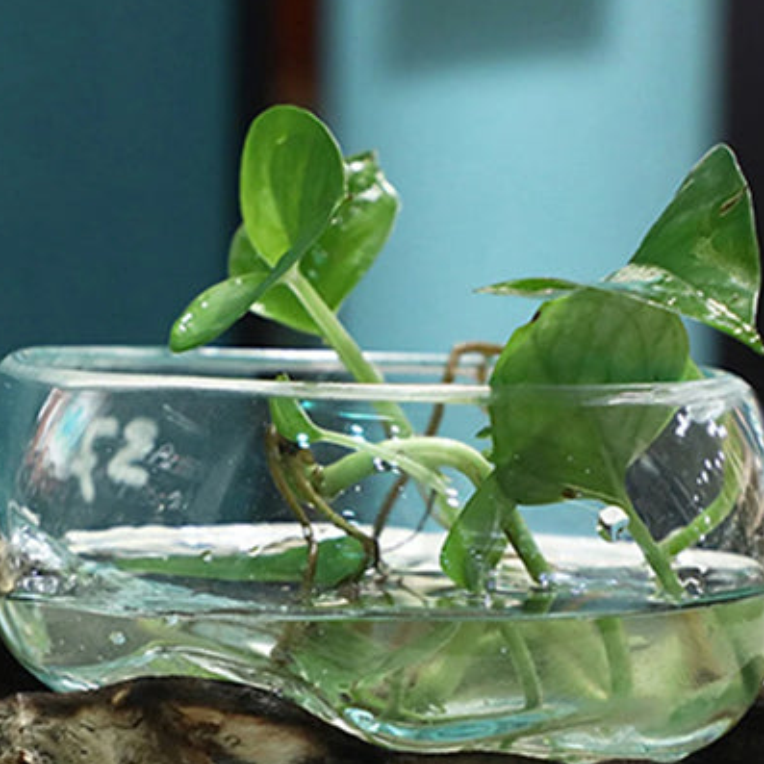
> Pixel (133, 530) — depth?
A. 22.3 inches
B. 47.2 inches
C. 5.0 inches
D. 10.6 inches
A
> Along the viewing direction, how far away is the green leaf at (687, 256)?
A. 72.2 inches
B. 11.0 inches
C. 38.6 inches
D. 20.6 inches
D
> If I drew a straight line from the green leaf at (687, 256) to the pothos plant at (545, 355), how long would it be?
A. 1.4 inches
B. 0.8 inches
A
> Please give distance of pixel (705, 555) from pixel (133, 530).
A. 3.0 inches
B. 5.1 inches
B
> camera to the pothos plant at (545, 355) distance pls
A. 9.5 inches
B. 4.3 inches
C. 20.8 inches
C
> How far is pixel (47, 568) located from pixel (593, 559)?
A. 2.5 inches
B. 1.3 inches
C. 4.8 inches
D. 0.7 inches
C
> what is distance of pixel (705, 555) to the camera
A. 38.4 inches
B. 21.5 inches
B
